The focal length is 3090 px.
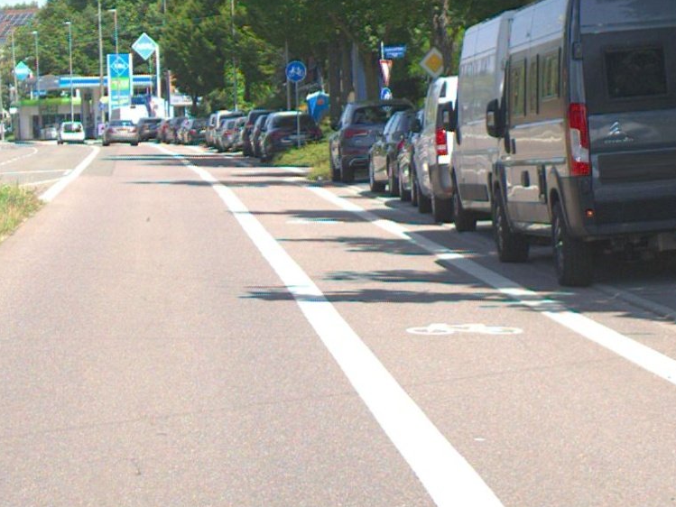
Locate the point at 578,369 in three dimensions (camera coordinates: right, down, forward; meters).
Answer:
(1.44, 0.68, 18.59)

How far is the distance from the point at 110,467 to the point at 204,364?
5.53m

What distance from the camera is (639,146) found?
2556 centimetres

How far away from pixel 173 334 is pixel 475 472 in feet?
26.7

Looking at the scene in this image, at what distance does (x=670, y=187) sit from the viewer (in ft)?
83.9

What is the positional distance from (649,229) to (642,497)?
1329cm

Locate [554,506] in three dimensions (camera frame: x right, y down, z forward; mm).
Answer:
(841, 978, 12162)

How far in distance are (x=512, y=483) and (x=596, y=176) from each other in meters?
12.9

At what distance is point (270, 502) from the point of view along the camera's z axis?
40.1 feet

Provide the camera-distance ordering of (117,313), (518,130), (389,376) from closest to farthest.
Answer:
(389,376)
(117,313)
(518,130)

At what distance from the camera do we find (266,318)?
75.0ft

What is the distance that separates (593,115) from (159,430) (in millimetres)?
11143

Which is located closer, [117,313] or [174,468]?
[174,468]

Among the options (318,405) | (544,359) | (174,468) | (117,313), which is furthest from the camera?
(117,313)

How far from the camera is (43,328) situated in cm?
2171

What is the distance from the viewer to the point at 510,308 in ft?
79.3

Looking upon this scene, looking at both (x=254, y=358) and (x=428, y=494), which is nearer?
(x=428, y=494)

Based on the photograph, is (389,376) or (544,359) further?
(544,359)

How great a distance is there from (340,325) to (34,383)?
4.93 m

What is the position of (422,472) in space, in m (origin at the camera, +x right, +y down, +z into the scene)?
(0.36, 0.93, 13.32)

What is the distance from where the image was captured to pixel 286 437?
14.7 metres

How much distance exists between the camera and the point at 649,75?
25587 mm

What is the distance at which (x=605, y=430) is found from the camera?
1500cm
